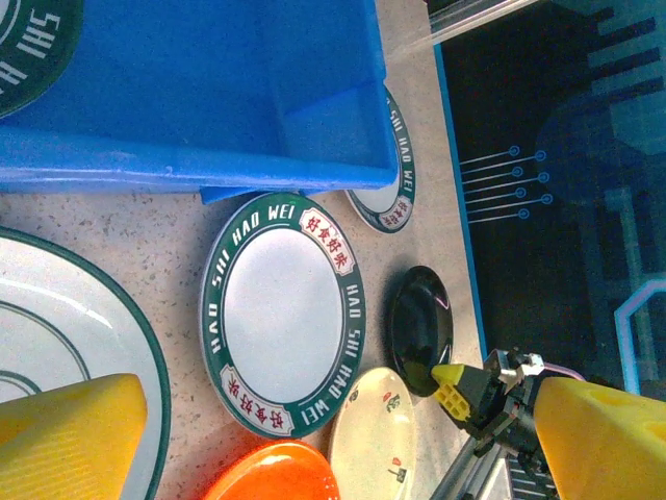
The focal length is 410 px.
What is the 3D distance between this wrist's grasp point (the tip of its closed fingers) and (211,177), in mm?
100

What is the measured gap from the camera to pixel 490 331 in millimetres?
748

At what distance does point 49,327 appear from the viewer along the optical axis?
182 mm

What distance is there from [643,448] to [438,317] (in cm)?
46.5

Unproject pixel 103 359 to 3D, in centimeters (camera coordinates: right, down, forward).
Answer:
(-11.3, 5.4, 19.8)

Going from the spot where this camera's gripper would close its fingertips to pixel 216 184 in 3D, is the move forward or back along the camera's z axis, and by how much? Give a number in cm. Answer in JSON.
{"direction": "forward", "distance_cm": 7.4}

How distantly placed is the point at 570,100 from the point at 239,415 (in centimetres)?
68.1

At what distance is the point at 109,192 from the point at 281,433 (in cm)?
18.7

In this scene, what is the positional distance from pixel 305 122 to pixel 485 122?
51.5cm

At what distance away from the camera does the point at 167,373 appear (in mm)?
213

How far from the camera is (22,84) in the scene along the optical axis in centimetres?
17.1

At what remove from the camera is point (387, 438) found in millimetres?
417

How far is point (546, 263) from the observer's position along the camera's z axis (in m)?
0.69

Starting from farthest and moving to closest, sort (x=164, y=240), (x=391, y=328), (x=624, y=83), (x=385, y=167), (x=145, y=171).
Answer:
(x=624, y=83) → (x=391, y=328) → (x=385, y=167) → (x=164, y=240) → (x=145, y=171)

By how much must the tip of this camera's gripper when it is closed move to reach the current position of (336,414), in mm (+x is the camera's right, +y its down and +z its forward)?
(2, 103, 243)

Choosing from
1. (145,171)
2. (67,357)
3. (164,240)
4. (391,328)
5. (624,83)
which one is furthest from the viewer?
(624,83)

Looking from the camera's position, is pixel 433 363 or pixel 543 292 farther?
pixel 543 292

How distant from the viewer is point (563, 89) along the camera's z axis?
0.65 meters

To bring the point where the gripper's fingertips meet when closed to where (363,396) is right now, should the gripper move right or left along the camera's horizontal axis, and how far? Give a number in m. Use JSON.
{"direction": "right", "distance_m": 0.028}

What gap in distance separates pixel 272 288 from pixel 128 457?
8.47 inches

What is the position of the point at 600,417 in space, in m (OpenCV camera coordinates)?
(0.048, 0.030, 0.072)

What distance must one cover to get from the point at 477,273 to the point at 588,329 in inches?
7.79

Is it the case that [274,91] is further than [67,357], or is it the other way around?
[274,91]

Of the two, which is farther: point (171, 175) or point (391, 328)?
point (391, 328)

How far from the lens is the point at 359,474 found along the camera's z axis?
372 mm

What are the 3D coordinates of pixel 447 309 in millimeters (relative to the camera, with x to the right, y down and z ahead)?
(151, 79, 533)

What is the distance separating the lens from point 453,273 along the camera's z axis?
25.13 inches
